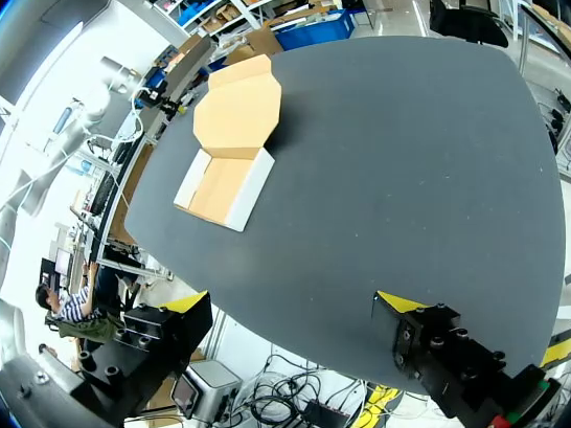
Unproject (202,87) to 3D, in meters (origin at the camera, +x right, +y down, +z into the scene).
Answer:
(-0.363, -0.548, 0.792)

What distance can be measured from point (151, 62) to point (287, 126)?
12.351 ft

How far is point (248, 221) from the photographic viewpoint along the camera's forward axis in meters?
0.36

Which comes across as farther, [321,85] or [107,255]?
[107,255]

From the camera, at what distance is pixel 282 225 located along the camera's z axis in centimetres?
32.8

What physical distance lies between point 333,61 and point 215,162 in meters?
0.37

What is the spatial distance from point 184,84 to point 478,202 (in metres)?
2.50

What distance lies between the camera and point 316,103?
15.49 inches

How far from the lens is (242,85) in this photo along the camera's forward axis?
0.37 meters

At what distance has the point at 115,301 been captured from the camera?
1.38 m

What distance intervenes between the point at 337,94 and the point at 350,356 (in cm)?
43.3

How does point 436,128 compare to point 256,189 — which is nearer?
point 436,128

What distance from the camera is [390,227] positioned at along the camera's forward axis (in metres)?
0.25

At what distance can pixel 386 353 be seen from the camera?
0.20 m

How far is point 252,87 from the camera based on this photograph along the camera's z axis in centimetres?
35.3

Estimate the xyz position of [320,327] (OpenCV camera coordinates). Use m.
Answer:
(0.043, 0.140, 0.245)

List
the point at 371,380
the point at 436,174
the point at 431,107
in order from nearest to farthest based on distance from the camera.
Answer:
the point at 371,380, the point at 436,174, the point at 431,107

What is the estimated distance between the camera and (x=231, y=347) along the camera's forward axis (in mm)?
1028

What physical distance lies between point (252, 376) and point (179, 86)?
2.48 meters

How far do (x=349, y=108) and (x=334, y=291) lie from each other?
30.3cm

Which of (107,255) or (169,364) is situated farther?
(107,255)

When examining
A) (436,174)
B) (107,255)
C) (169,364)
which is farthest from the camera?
(107,255)

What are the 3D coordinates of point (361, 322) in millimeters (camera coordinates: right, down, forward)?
(88, 127, 224)
